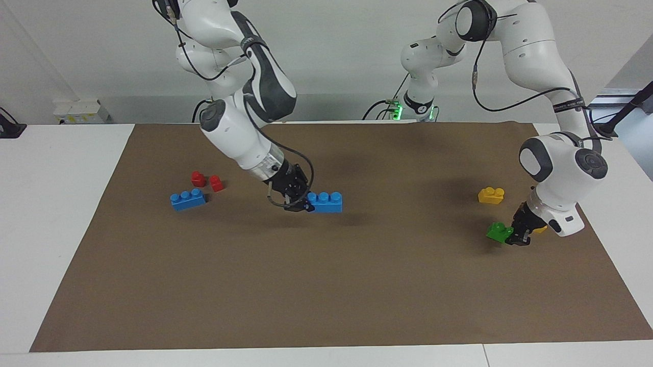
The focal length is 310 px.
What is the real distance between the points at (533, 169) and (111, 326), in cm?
111.7
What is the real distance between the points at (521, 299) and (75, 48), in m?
2.20
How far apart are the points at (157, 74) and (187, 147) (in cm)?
86.4
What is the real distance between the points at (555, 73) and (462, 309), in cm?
62.7
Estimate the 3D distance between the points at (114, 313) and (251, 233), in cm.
40.1
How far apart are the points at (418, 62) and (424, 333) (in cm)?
87.7
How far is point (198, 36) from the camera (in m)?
0.70
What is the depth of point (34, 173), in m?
1.08
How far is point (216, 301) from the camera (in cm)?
84.3
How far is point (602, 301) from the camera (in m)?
0.87
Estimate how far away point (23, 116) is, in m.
1.93
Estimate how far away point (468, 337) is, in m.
0.80
